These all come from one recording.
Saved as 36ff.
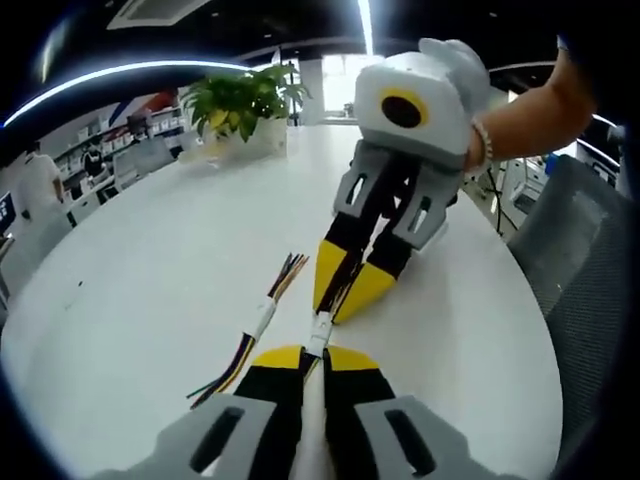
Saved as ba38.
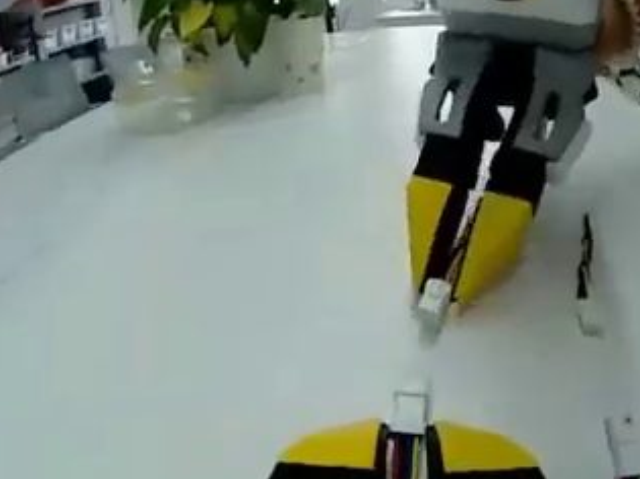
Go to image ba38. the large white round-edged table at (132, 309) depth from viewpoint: 23 centimeters
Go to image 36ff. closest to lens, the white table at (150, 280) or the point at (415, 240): the point at (415, 240)
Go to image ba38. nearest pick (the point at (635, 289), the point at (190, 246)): the point at (635, 289)
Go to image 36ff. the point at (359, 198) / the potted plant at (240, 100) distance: 53 centimeters
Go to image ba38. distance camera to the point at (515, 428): 13 centimeters
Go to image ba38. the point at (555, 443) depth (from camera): 12 centimeters
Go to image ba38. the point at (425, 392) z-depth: 13 centimeters
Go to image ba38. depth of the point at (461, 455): 8 centimeters
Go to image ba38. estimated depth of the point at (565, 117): 16 centimeters
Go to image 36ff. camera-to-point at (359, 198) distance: 14 centimeters
